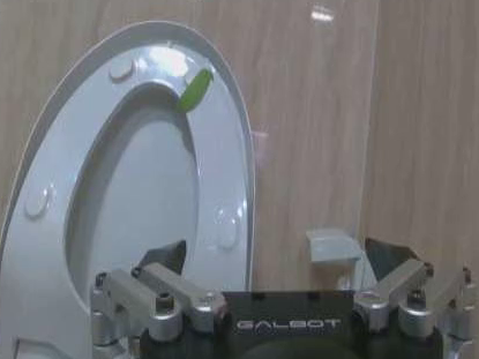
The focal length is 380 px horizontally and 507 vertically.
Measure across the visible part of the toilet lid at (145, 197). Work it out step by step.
True span ~ 37.2 cm
Edge pixels: (11, 192), (253, 202)
Span in the image = sqrt((253 - 11)**2 + (202 - 192)**2) = 242 px
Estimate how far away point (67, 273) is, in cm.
56.2
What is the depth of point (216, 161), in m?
0.628
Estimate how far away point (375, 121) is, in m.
0.960
